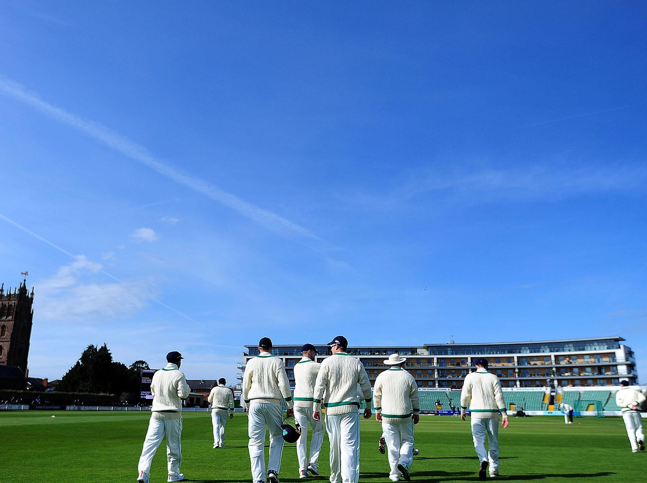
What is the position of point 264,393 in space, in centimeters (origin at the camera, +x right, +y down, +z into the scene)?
(-103, 271, 882)

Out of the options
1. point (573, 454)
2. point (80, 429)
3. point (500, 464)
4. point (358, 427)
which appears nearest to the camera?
point (358, 427)

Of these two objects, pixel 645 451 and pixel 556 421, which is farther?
pixel 556 421

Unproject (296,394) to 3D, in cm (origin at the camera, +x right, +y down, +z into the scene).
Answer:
(-59, 337, 1091)

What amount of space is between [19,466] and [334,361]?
7.32 meters

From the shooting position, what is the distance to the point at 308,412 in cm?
1073

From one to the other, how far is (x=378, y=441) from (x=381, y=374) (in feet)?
32.3

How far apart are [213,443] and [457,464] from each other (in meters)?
9.30

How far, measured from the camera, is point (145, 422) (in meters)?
33.6

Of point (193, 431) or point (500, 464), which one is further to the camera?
point (193, 431)

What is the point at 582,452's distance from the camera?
14.7m

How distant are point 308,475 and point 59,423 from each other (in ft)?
81.5

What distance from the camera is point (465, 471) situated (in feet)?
33.4

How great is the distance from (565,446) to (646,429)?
19.1 metres

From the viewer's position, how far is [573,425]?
39.2 m

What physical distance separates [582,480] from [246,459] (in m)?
7.63

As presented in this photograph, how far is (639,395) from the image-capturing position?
14.7 metres

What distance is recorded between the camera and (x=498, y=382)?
9.89 meters

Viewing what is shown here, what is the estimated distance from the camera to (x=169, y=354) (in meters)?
9.47

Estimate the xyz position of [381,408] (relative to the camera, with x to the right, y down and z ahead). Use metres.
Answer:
(1.18, 3.40, 10.08)

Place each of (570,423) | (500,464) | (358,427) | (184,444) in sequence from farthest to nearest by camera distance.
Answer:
(570,423) > (184,444) > (500,464) > (358,427)

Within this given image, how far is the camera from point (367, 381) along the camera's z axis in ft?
27.7

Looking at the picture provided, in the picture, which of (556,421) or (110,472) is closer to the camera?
(110,472)
